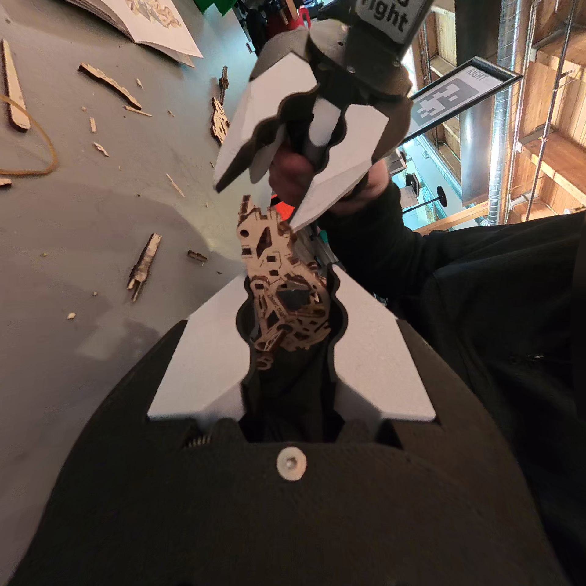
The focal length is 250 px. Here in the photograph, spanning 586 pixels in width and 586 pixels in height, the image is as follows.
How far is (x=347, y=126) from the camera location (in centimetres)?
13.8

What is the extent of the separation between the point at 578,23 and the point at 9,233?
16.799 feet

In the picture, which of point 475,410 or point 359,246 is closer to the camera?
point 475,410

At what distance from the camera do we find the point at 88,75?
0.174 m

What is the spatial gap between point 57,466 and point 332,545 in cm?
12.7

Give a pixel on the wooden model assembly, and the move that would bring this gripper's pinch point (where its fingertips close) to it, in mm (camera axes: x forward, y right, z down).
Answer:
[285, 304], offset (-32, -4, 21)

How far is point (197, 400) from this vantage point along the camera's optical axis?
0.065m

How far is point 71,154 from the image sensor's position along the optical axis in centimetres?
14.8

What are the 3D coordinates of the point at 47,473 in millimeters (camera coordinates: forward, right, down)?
(100, -100, 74)

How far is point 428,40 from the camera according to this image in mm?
4868

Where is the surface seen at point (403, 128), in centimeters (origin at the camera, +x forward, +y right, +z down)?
(15.0, 6.8, -10.0)

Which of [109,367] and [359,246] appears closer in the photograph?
[109,367]

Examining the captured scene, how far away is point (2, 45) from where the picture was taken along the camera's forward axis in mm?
132

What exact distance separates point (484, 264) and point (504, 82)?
0.659 metres

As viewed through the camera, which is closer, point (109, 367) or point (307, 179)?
point (109, 367)

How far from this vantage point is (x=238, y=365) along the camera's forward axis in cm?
7.4

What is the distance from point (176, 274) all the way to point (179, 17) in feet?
1.018

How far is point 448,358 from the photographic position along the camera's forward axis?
0.872 feet
